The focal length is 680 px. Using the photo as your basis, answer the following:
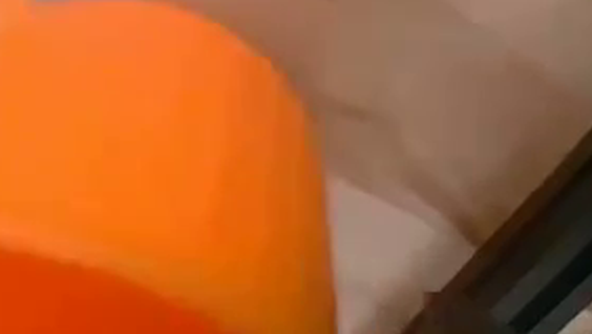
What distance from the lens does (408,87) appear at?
0.162m

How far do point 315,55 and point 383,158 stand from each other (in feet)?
0.108

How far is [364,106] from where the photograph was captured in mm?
165

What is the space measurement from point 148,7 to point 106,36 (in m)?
0.018

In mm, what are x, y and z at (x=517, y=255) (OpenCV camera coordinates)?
(57, 23, 173)

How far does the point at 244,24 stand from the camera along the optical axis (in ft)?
0.509

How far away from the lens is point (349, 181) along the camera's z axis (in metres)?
0.177

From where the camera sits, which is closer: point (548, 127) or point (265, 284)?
point (265, 284)

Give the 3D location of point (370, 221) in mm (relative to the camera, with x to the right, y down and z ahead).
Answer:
(20, 15, 184)

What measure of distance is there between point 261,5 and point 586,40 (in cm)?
7.4

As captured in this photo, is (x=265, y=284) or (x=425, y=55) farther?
(x=425, y=55)

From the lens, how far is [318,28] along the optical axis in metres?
0.155

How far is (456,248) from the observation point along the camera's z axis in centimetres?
18.7

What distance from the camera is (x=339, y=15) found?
154 millimetres

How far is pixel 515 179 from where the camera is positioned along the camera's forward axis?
175mm

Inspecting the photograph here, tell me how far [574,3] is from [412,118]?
0.044 m
